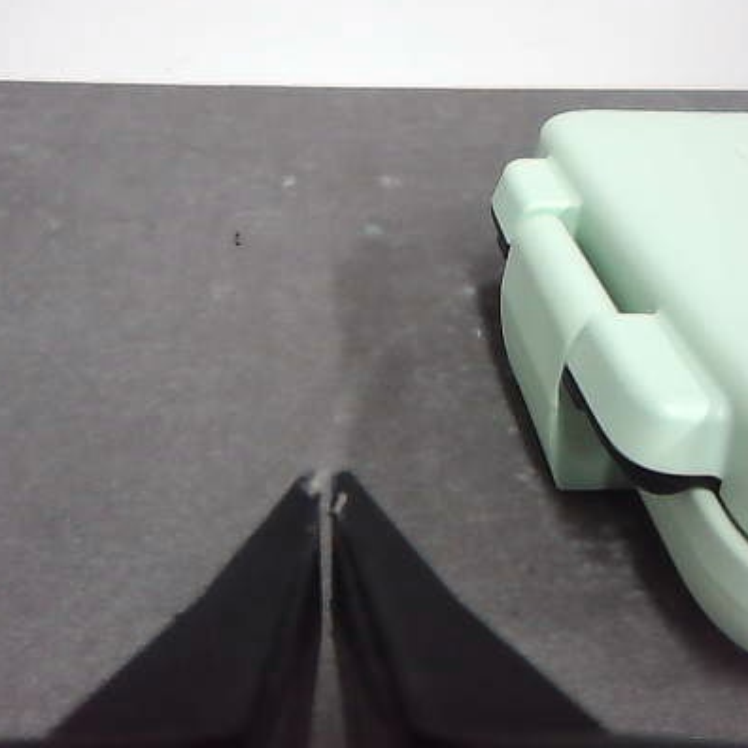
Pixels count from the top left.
Question: In which direction and by how much should the end effector translate sideways to align with the closed flat griddle in cm?
Answer: right 10.8 centimeters

Question: Teleop check — nudging the hand 8 centimeters forward, would it still be short of the closed flat griddle?
Answer: yes

